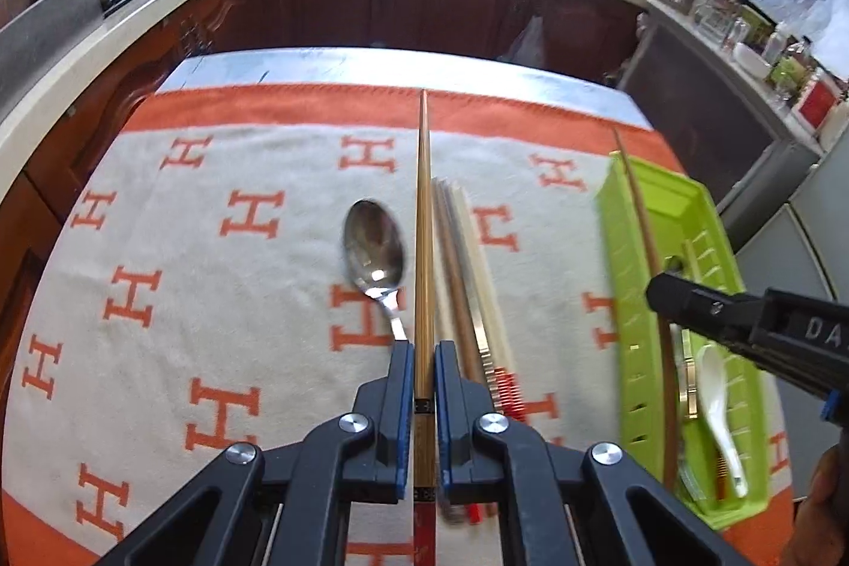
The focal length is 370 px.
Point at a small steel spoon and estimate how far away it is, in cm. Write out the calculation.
Position in the image: (369, 237)
Endpoints: (347, 271), (404, 269)
Span in pixels = sqrt((404 - 347)**2 + (271 - 269)**2) = 57 px
True span ~ 3.5 cm
Distance = focal length * true span / span in pixels = 370 * 3.5 / 57 = 22.7 cm
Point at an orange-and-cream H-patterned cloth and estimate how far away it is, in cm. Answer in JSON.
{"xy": [196, 316], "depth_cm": 20.2}
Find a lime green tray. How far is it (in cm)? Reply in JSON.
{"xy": [686, 227], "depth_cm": 30.2}
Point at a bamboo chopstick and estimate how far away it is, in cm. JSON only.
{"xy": [423, 522], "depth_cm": 8.8}
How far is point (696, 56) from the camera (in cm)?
63.3
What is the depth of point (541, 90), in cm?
42.4
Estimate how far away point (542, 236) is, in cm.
27.7
